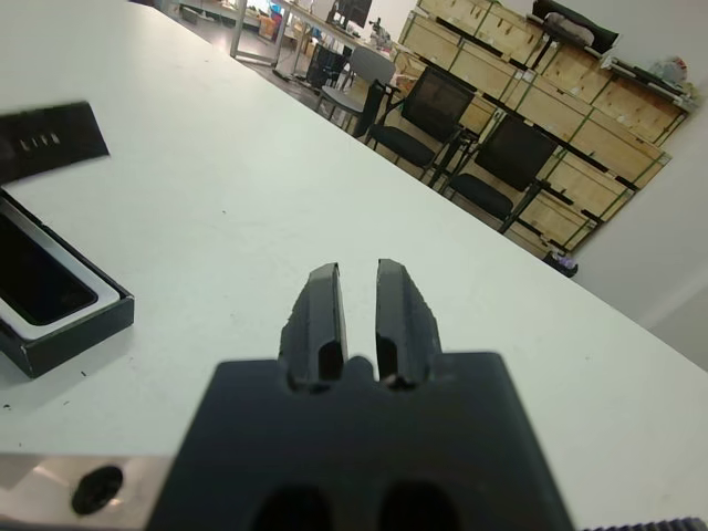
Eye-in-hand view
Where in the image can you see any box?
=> <80, 324>
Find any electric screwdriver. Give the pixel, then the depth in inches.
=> No electric screwdriver in view, so I can't say.
